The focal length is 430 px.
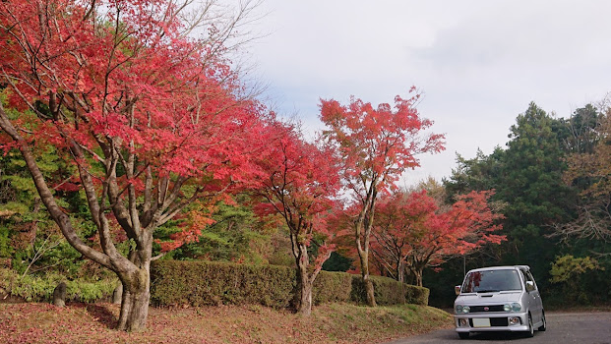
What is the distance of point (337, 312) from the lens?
14.6m

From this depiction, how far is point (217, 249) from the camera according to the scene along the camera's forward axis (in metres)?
19.4

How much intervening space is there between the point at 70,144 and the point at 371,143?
10.6 metres

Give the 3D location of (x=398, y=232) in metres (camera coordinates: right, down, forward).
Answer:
(4.42, 2.87, 20.23)

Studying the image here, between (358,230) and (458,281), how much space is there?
19.1 m

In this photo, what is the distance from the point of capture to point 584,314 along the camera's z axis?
22.2 meters

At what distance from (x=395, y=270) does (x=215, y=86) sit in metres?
18.8

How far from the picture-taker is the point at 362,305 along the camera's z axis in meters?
17.0

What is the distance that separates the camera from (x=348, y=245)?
20.7 meters

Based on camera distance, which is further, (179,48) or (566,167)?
(566,167)

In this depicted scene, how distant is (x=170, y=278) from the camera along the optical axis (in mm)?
10519

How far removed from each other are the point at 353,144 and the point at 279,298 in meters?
6.27

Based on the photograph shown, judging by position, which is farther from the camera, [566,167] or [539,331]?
[566,167]

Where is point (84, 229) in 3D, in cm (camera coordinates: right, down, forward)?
(-768, 201, 1510)

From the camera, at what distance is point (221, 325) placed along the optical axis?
10330mm

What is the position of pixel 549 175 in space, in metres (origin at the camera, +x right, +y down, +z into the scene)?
(16.57, 0.24, 28.96)

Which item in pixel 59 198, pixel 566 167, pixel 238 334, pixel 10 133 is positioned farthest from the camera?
pixel 566 167

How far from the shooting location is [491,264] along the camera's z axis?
31.6 metres

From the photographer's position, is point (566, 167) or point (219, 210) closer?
point (219, 210)

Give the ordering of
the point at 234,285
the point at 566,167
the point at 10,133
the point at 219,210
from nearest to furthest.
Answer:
1. the point at 10,133
2. the point at 234,285
3. the point at 219,210
4. the point at 566,167

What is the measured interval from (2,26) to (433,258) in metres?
22.6

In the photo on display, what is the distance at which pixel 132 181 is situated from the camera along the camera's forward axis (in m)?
8.85

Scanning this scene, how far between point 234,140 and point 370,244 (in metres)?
14.8
